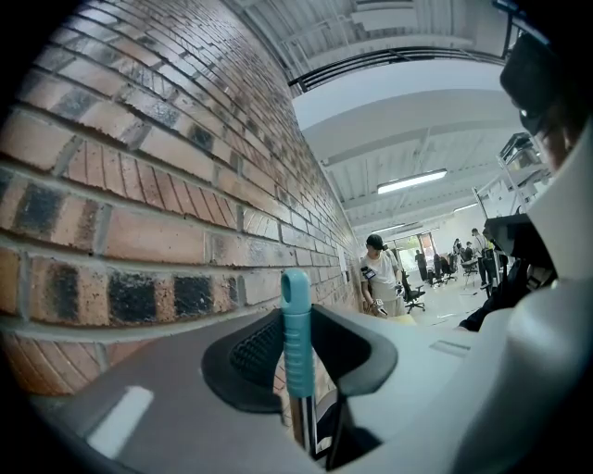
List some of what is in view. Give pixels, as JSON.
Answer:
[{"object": "person", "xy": [377, 274]}, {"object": "brick wall", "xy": [139, 139]}]

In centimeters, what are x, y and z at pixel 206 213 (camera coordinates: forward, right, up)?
(17.8, -12.8, 3.4)

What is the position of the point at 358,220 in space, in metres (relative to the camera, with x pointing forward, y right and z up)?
(4.331, 2.030, 0.535)

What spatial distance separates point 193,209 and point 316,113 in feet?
4.259

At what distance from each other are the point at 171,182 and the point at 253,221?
156 mm

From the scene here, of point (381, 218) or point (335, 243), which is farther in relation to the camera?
point (381, 218)

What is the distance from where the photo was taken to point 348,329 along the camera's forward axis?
0.063 m

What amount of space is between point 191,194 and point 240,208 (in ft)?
0.302

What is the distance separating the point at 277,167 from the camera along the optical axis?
16.54 inches

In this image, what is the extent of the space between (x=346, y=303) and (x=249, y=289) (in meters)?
0.965

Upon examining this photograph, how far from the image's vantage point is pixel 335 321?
0.073 metres

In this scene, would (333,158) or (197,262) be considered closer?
(197,262)

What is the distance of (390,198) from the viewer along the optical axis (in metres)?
3.259

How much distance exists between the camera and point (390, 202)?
350.2 cm

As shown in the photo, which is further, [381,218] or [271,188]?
[381,218]

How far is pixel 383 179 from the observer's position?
8.046 feet

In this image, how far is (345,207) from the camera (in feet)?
10.399

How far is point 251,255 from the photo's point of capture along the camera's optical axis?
24.4cm
